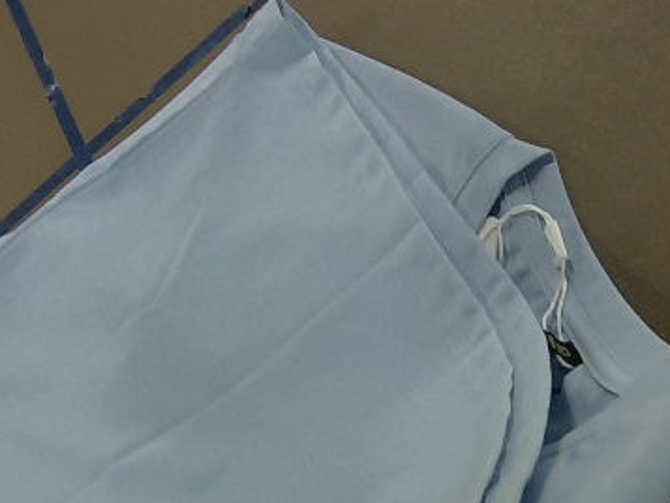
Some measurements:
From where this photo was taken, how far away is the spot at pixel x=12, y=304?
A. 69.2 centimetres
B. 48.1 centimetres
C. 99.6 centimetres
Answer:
B.
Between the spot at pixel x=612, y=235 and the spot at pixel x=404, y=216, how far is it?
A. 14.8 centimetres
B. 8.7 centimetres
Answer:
B.
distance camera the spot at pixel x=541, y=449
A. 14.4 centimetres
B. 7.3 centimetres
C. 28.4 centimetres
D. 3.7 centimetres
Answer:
C.
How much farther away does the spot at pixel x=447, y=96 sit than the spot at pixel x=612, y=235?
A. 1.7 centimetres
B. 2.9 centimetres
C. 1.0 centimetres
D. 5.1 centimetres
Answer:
D.
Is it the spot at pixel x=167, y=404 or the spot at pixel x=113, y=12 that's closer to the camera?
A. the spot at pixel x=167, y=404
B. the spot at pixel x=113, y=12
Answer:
A.
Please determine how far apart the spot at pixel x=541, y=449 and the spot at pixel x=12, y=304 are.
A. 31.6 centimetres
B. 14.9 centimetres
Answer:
A.
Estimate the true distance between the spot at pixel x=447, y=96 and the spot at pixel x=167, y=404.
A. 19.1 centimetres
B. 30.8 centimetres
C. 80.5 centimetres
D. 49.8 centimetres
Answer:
A.
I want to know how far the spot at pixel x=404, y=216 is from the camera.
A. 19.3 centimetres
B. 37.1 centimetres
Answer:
B.
